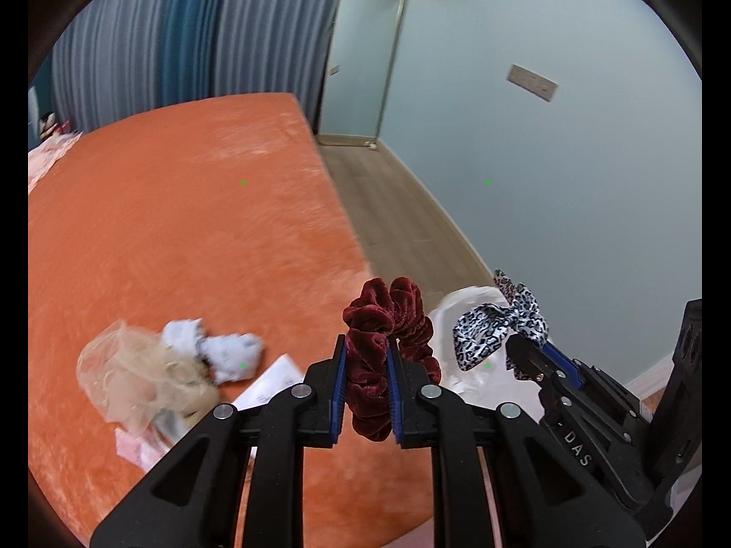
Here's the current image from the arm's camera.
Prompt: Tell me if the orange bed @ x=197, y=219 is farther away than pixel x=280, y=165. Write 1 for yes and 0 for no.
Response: 0

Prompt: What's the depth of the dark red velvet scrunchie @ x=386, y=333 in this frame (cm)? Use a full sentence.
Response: The distance from the camera to the dark red velvet scrunchie @ x=386, y=333 is 12 centimetres.

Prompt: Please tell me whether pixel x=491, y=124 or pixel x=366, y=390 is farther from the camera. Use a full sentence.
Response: Of pixel x=491, y=124 and pixel x=366, y=390, the one sitting further away is pixel x=491, y=124.

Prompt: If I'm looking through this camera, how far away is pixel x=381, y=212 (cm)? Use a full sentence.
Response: Pixel x=381, y=212 is at a depth of 136 centimetres.

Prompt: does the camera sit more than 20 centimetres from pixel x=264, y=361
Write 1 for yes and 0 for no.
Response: 1

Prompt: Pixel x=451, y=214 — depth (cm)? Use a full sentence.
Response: The estimated depth of pixel x=451, y=214 from the camera is 134 centimetres.

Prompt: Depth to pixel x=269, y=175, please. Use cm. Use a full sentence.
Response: The scene depth at pixel x=269, y=175 is 53 centimetres.

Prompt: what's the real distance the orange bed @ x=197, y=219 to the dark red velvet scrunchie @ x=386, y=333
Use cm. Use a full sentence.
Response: The orange bed @ x=197, y=219 and the dark red velvet scrunchie @ x=386, y=333 are 45 centimetres apart.

